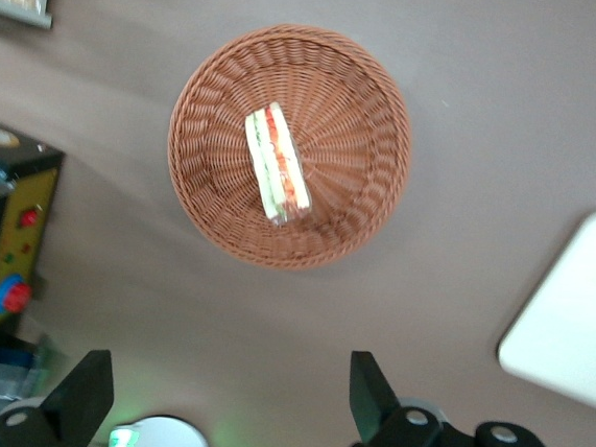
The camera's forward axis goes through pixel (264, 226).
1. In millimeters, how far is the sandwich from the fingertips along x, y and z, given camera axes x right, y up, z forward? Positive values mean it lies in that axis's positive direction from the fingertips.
26, 123, 294
